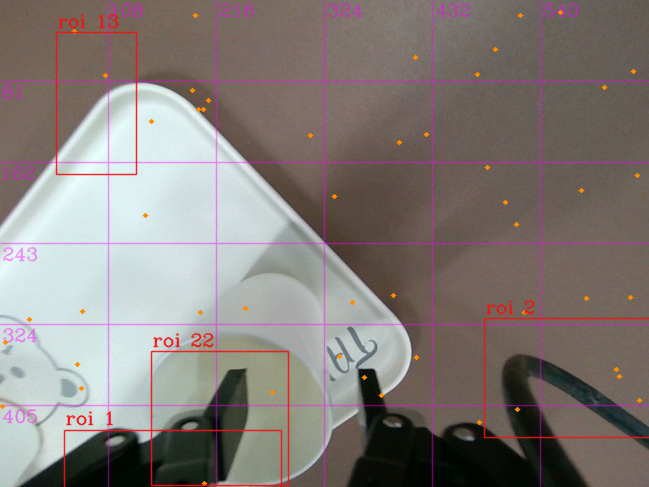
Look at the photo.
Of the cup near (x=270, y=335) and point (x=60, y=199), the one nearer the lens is the cup near (x=270, y=335).
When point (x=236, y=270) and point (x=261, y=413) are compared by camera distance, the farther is point (x=236, y=270).
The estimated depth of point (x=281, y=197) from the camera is 21.4cm.
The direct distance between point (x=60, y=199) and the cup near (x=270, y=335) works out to 15.7cm.
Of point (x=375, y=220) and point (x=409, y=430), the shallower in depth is point (x=409, y=430).
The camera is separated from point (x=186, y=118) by 19.8cm.
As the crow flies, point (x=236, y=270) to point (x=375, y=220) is 8.4cm.
